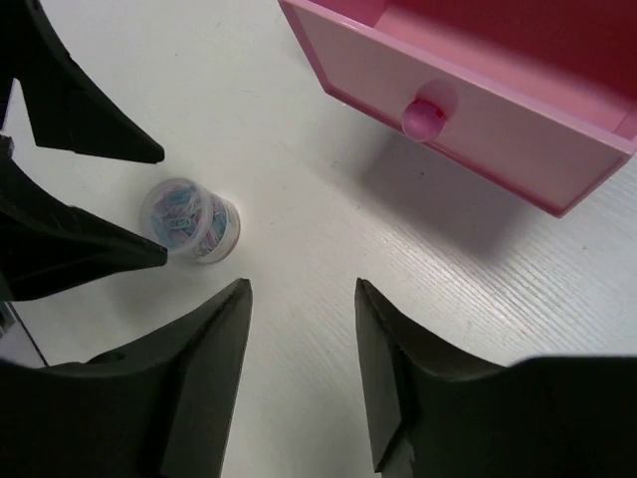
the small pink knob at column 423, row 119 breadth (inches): 0.7
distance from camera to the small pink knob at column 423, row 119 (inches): 6.7
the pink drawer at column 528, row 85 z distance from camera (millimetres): 203
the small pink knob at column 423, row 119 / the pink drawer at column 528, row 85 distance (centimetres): 7.6
